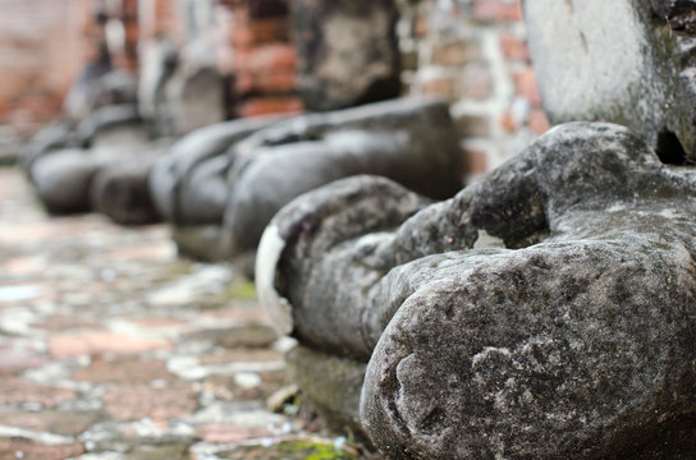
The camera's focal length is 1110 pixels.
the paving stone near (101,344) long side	0.27 m
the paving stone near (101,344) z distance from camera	2.48 m
